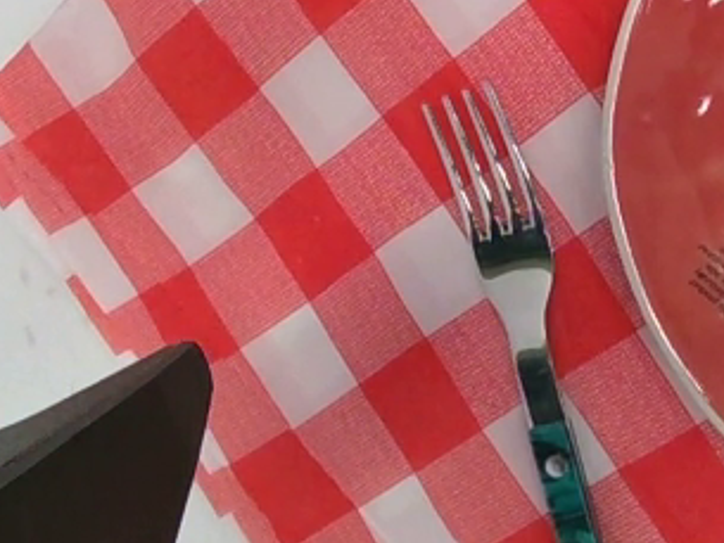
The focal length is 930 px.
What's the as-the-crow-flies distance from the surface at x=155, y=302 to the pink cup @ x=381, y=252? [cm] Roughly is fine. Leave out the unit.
not in frame
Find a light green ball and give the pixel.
not visible
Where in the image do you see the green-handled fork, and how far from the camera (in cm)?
x=523, y=304, 27 centimeters
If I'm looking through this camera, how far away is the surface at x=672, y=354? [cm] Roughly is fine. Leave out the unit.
23
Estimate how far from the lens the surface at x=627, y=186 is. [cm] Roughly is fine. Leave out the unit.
24
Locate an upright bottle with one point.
upright bottle not found
